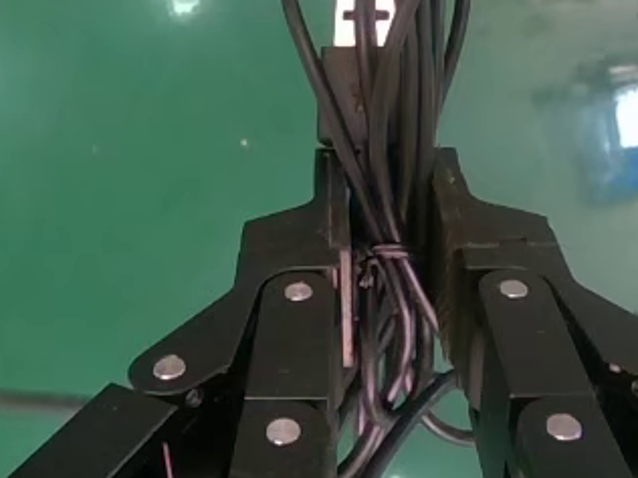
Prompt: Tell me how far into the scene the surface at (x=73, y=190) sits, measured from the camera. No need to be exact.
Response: about 71 centimeters

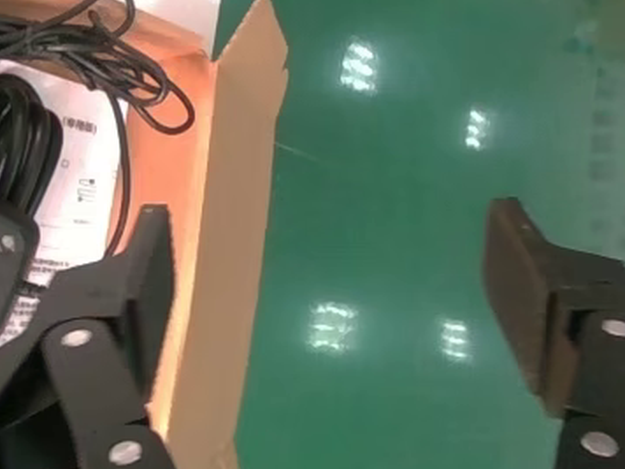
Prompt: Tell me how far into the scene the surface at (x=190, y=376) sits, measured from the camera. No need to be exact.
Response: about 38 centimeters

